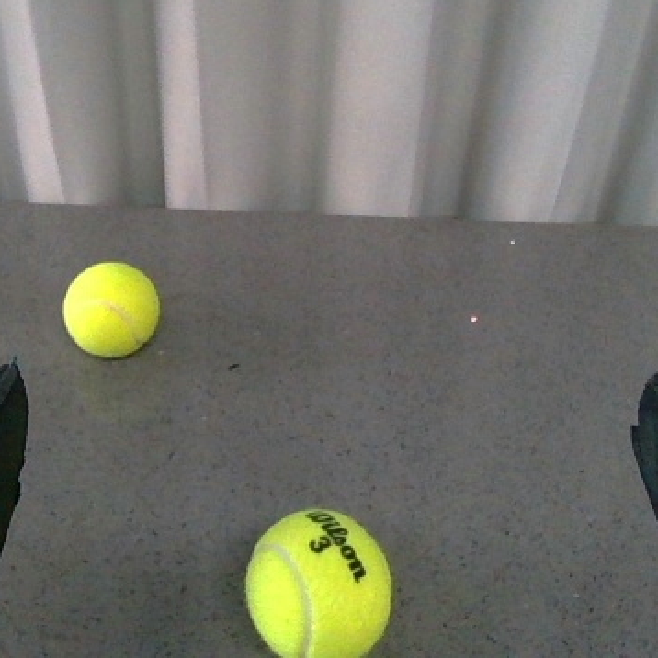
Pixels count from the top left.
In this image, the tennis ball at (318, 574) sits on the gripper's right.
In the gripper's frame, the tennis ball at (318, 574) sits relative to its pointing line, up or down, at 22.0 centimetres down.
